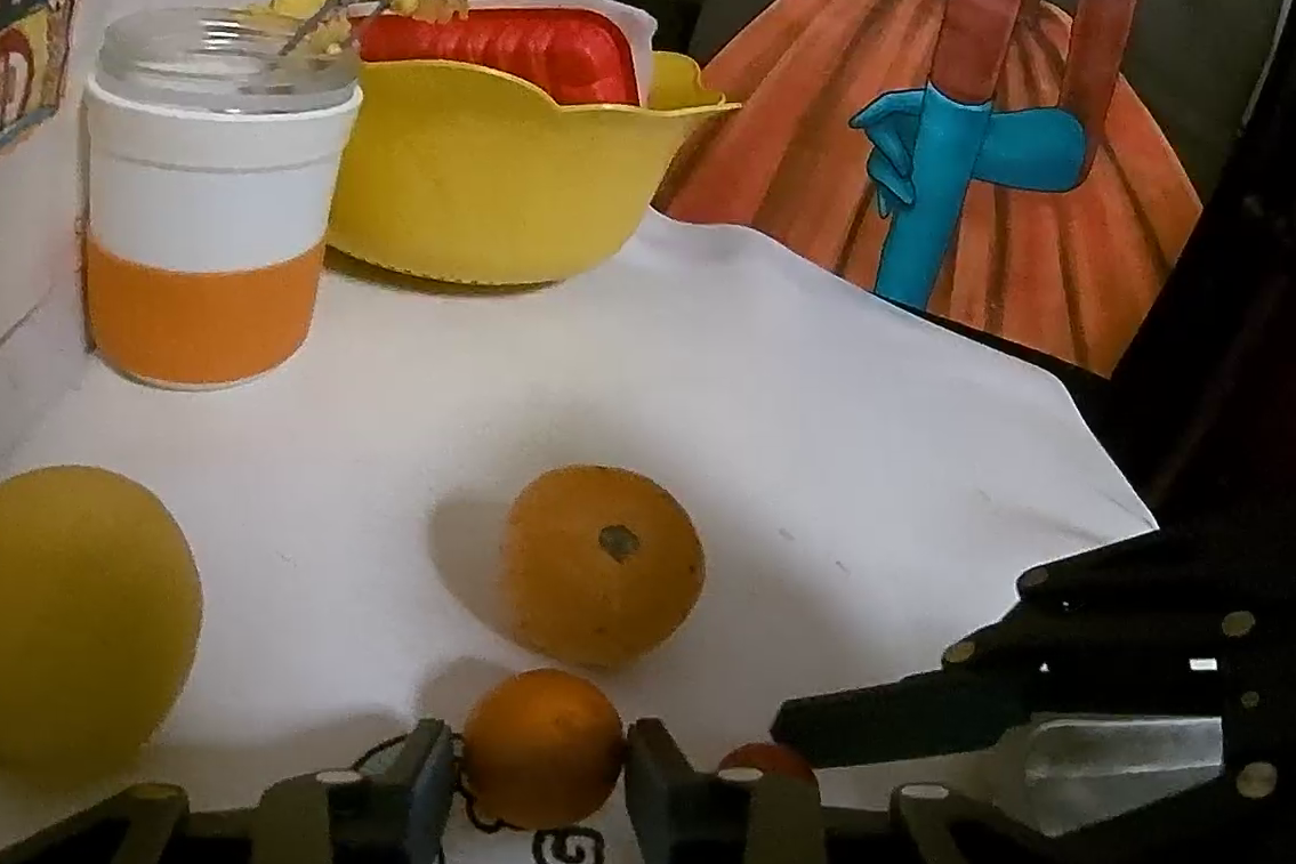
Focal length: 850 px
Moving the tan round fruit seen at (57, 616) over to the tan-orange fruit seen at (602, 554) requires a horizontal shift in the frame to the right.
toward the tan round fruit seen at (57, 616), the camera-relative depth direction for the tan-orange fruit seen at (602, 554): closer
